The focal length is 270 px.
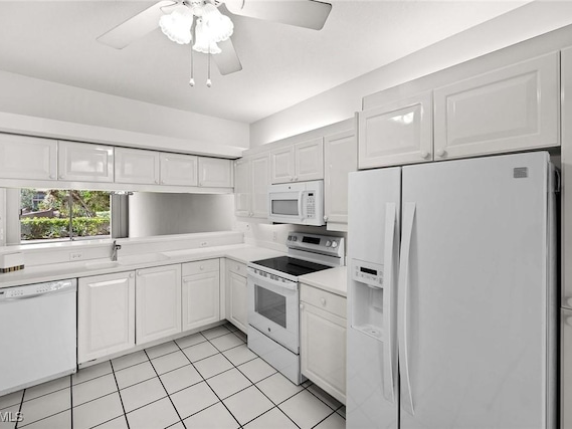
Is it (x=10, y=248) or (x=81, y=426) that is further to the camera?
(x=10, y=248)

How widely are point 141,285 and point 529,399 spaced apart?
2827 mm

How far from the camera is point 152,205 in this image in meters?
3.24

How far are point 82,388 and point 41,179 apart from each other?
1.82m

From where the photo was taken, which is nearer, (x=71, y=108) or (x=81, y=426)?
(x=81, y=426)

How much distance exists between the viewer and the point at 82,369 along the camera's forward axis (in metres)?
2.43

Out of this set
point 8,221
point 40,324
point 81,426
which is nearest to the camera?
point 81,426

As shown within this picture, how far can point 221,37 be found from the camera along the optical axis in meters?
1.41

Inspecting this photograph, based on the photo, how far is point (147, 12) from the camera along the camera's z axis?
1.28 meters

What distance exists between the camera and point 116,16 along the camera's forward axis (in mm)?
1688

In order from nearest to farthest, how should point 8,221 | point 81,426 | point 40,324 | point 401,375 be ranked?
point 401,375 < point 81,426 < point 40,324 < point 8,221

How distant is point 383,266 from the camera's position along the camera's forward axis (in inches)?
57.8

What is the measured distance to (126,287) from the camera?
2.55 m

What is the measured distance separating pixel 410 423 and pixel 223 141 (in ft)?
11.5

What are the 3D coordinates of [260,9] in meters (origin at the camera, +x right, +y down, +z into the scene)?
(-0.12, -0.97, 1.29)

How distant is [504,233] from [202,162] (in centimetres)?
303

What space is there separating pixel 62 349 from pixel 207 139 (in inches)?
106

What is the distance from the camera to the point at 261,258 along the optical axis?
9.80ft

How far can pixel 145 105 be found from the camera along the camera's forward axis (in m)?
3.12

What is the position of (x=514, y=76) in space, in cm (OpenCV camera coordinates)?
(99, -60, 123)

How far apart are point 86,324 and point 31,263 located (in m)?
0.79

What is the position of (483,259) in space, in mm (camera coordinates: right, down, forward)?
(798, 184, 1143)

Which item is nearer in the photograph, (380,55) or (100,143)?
(380,55)
